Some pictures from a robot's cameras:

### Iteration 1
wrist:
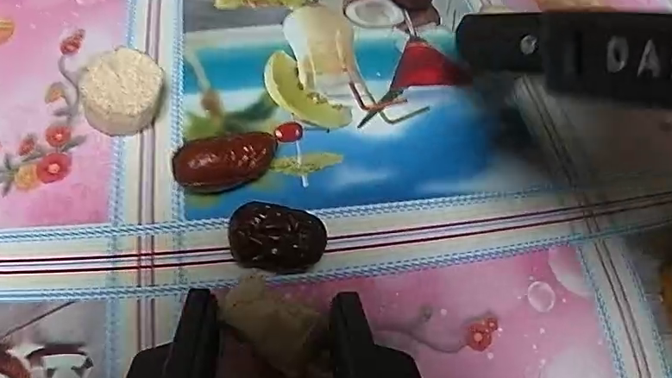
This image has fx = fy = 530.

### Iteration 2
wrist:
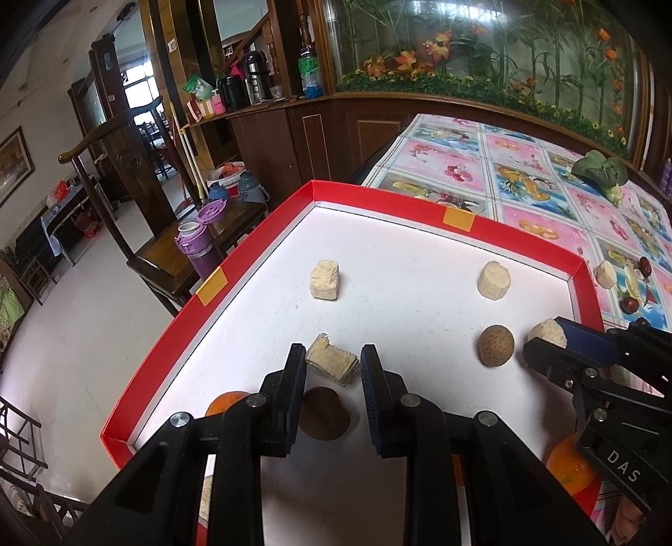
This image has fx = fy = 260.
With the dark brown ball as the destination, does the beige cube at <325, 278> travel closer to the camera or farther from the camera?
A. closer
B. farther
A
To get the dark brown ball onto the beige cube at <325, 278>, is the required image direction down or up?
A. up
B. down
A
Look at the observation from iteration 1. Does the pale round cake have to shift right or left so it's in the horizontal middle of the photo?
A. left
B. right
B
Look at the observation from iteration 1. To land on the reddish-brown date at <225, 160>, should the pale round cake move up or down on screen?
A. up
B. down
B
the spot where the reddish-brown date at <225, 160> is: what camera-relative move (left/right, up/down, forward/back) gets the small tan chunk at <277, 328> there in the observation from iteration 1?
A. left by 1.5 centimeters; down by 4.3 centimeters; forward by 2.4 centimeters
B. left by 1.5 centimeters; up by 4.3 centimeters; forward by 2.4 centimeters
B
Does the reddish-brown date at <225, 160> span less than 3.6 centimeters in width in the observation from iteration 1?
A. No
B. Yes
B
